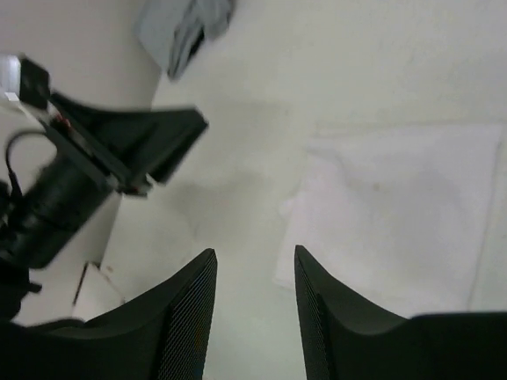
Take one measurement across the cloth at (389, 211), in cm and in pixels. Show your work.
Physical span: about 17.9 cm
Endpoints: (293, 197), (485, 225)
Span in pixels = sqrt((485 - 293)^2 + (225 - 197)^2) = 194 px
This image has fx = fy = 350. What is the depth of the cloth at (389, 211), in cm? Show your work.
Distance from the camera = focal length * physical span / span in pixels = 350 * 17.9 / 194 = 32.3 cm
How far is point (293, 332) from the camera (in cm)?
33.4
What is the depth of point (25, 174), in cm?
63.0
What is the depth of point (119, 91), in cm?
71.1
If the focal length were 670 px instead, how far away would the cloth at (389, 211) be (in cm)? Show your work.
Distance from the camera = focal length * physical span / span in pixels = 670 * 17.9 / 194 = 61.8 cm
